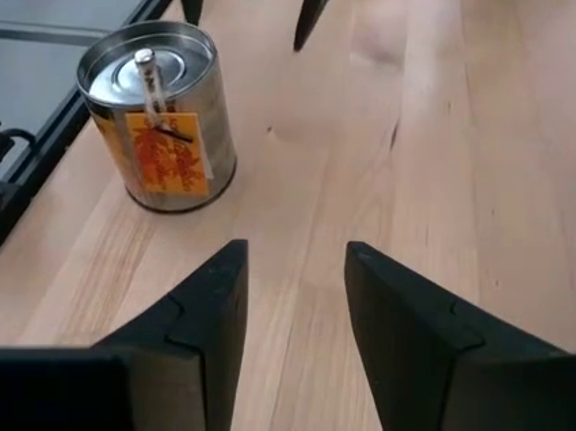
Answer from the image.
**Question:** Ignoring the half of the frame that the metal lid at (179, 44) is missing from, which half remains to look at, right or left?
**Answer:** Left

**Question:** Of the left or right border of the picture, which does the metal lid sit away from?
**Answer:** Right

